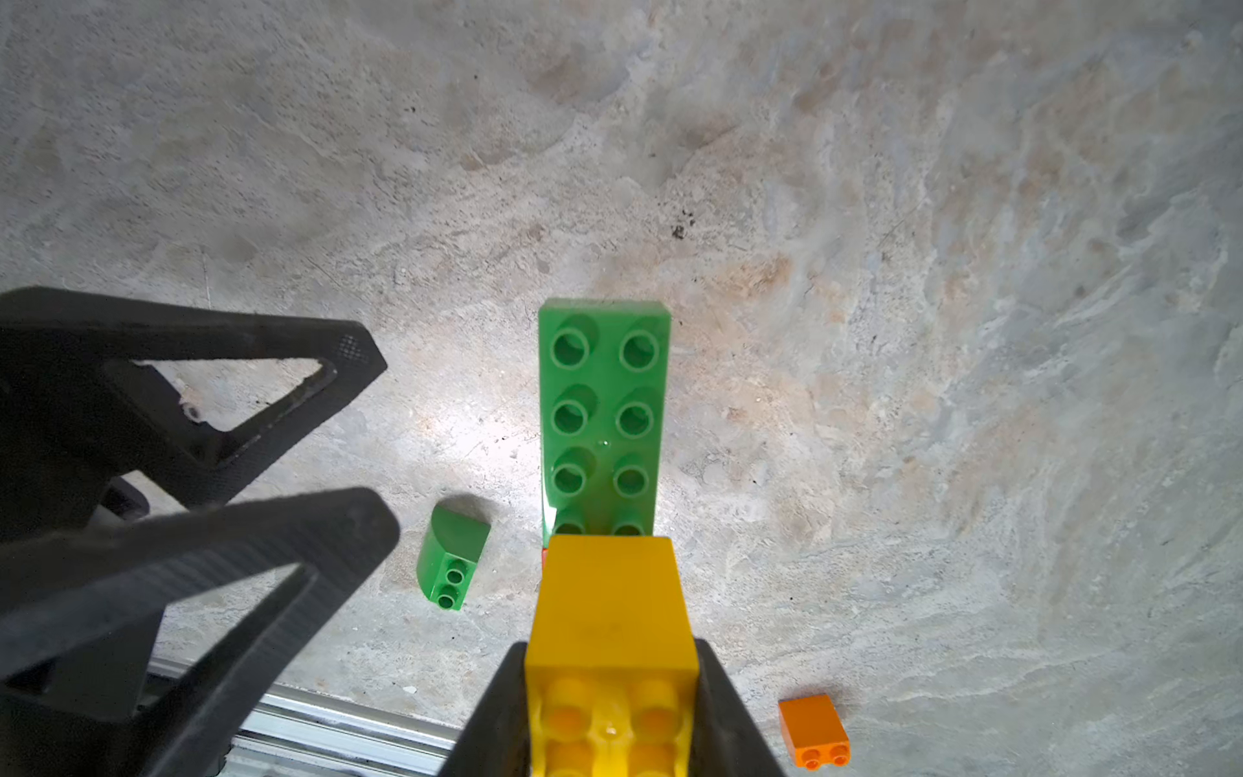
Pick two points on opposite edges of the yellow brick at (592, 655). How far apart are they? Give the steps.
True size ≈ 3.1 cm
Edge pixels: (526, 655), (696, 655)
Apparent size = 696 - 526 = 170 px
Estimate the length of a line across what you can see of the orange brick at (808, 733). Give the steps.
True size ≈ 3.7 cm
Edge pixels: (783, 738), (843, 728)
Apparent size = √((843 - 783)² + (738 - 728)²) = 61 px
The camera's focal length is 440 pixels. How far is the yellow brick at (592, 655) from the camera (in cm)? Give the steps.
Depth = focal length · true size / apparent size = 440 · 3.1 / 170 = 8.0 cm
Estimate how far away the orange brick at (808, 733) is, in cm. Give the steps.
Depth = focal length · true size / apparent size = 440 · 3.7 / 61 = 26.7 cm
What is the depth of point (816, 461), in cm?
22.4
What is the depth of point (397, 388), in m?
0.21
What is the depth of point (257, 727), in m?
0.30
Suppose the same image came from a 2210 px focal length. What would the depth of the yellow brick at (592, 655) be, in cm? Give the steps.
Depth = focal length · true size / apparent size = 2210 · 3.1 / 170 = 40.3 cm
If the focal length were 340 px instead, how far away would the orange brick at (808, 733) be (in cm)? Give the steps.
Depth = focal length · true size / apparent size = 340 · 3.7 / 61 = 20.6 cm
